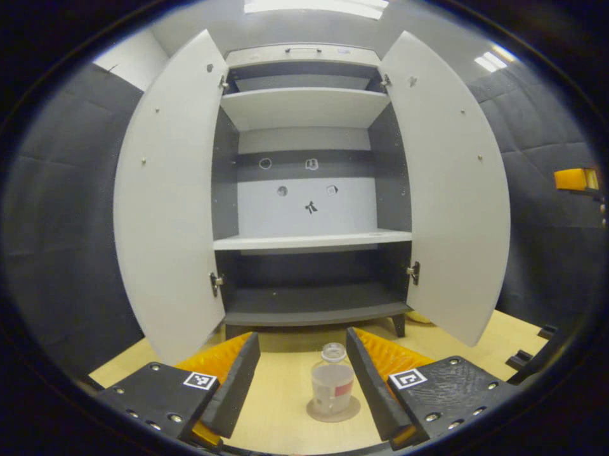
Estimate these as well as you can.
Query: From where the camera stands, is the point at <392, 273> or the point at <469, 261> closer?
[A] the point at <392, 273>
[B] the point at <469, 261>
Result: B
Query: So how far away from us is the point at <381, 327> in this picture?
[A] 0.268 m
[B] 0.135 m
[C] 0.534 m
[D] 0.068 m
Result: C
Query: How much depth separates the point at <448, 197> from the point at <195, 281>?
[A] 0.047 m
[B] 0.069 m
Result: A
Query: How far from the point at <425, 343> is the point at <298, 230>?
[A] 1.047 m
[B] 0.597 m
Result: B
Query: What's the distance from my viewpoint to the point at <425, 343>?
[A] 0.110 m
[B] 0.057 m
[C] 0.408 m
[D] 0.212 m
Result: C
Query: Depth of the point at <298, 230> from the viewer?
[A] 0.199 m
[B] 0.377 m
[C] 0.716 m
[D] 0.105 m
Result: C
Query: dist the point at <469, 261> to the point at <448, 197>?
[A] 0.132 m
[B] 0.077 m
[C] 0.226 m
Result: A
